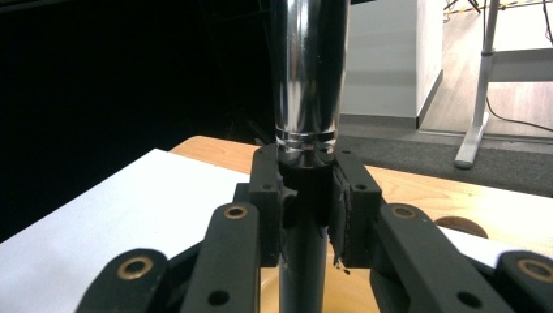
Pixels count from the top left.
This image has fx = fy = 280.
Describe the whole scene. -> Black gripper jaws hold a shiny, upright cylindrical object over a light wooden tabletop with a white sheet on it. The left of the background is very dark, while on the right there is a grey floor, a pale panel and a metal leg of some furniture.
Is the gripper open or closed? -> The gripper is closed around an upright cylindrical object.
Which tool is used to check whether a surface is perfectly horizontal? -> A spirit level
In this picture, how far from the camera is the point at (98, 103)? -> Approximately 0.865 metres.
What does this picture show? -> A black two-fingered gripper holds an upright object with a shiny metal upper part and a dark lower part, above a wooden surface.
